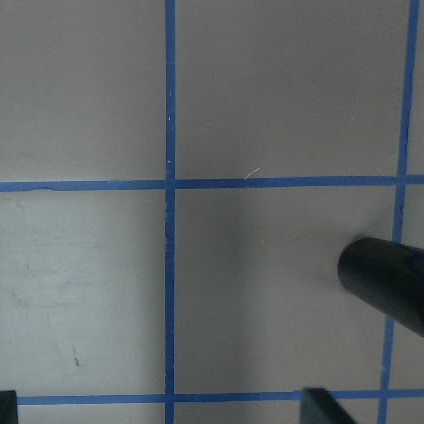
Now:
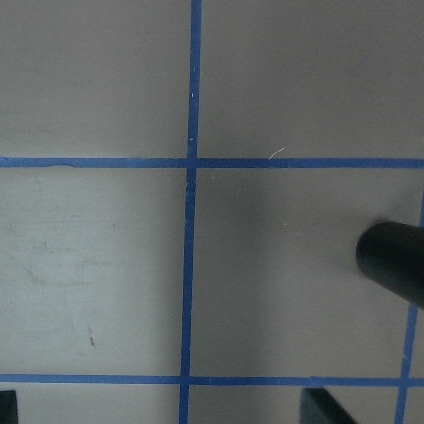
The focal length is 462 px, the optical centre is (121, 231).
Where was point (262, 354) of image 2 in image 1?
[245, 370]
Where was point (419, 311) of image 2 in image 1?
[395, 324]
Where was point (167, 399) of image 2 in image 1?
[152, 418]
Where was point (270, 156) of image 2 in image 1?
[246, 176]
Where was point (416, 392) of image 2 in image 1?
[396, 403]
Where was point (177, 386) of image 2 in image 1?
[162, 404]
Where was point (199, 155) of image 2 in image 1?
[177, 177]
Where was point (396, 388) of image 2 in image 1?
[377, 400]
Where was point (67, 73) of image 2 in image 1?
[46, 99]
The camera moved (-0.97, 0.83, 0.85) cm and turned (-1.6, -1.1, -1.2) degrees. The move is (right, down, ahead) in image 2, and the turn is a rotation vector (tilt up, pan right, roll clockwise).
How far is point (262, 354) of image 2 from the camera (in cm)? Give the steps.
Match in image 1: (245, 370)
Lens distortion: small
With the camera's turn undone = (245, 370) rotated by (1.6, 1.1, 1.2) degrees = (251, 359)
Parallax in x = 251 - 262 = -11 px
Pixels from centre = 251 - 121 = 130 px
Depth = (focal length * move right - pixels from centre * move ahead) / parallax = (462 * (-0.97) - 130 * 0.85) / (-11) = (-448.14 - 110.5) / (-11) = -558.64 / (-11) = 50.8 cm
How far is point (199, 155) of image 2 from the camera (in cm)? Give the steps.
Match in image 1: (177, 177)
Lens distortion: small
With the camera's turn undone = (177, 177) rotated by (1.6, 1.1, 1.2) degrees = (188, 165)
Parallax in x = 188 - 199 = -11 px
Pixels from centre = 188 - 121 = 67 px
Depth = (focal length * move right - pixels from centre * move ahead) / parallax = (462 * (-0.97) - 67 * 0.85) / (-11) = (-448.14 - 56.95) / (-11) = -505.09 / (-11) = 45.9 cm
